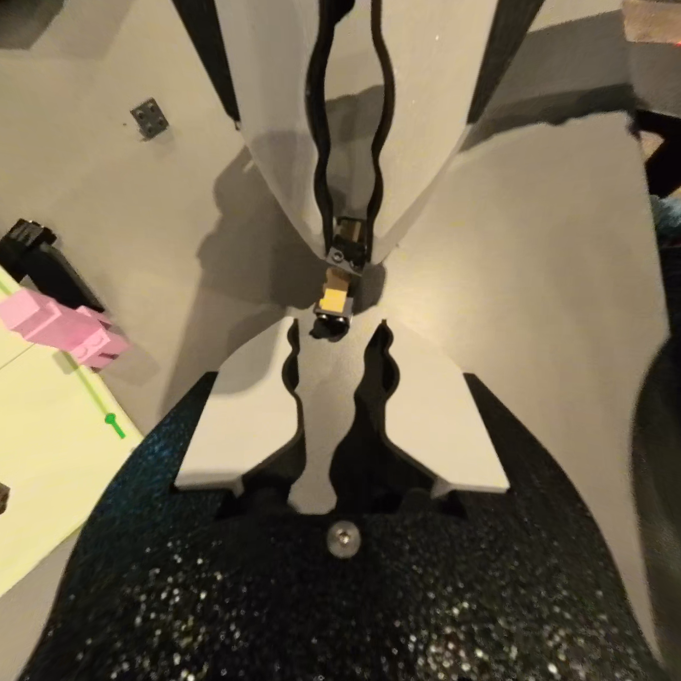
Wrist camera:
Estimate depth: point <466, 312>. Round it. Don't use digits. Fifteen centimetres.
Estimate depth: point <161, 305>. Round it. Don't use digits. Fifteen centimetres.
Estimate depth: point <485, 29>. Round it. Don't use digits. Seven centimetres.
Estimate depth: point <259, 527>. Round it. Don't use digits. Five centimetres.
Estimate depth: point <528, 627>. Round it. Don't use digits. Four centimetres.
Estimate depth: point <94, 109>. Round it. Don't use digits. Eighteen centimetres.
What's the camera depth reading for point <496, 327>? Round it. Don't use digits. Fifteen centimetres.
